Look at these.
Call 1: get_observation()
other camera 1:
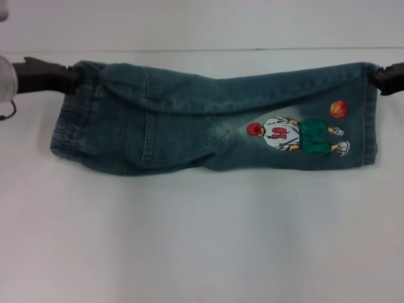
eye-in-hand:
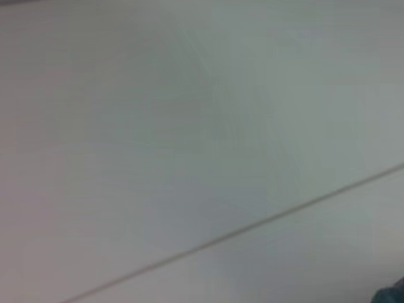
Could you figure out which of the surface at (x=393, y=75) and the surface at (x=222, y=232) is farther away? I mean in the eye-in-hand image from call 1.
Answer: The surface at (x=393, y=75).
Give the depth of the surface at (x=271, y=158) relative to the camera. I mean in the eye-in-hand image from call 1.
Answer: 46.1cm.
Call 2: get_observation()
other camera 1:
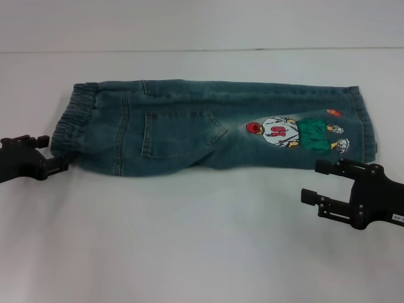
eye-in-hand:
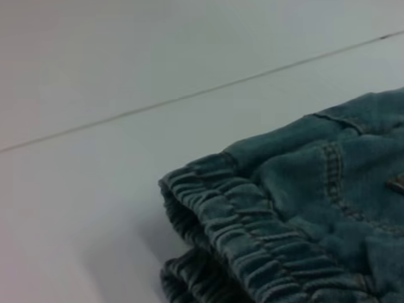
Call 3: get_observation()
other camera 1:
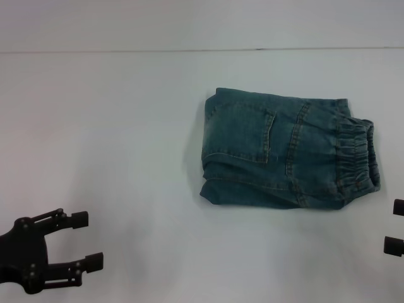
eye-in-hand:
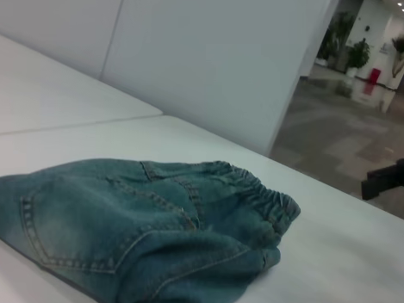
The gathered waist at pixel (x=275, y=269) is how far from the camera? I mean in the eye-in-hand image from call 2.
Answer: 21.3cm.
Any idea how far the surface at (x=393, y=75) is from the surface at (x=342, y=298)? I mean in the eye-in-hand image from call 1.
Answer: 33.5cm.
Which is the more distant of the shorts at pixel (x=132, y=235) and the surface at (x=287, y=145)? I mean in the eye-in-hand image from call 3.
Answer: The surface at (x=287, y=145).
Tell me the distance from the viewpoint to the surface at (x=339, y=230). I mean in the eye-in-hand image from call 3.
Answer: 67.3cm.
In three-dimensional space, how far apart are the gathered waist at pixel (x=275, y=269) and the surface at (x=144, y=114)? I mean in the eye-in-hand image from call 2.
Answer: 20.0cm.
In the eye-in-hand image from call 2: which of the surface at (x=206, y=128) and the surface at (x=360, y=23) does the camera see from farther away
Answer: The surface at (x=360, y=23).
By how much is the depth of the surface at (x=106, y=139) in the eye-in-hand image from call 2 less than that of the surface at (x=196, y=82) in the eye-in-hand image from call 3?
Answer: 64.8cm.
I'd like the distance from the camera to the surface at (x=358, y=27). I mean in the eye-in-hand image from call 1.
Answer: 70.2cm.
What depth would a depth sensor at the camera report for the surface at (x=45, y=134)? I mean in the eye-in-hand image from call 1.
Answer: 49.3cm.
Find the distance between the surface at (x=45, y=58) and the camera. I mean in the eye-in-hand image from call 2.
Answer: 46.3cm.
